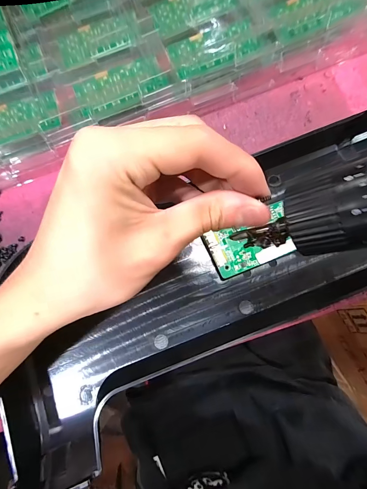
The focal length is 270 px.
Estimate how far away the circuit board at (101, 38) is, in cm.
30.4
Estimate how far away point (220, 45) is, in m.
0.284
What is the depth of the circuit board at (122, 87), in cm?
28.6
